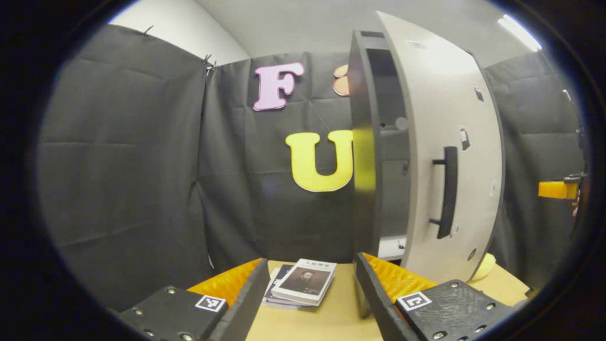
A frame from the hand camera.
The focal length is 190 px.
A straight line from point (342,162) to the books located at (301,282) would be 63 cm long.
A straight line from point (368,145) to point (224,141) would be 79 cm long.
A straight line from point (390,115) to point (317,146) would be 40 cm long.
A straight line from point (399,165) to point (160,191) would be 107 cm long.
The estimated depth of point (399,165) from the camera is 62 cm.
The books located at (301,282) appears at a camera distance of 57 cm.
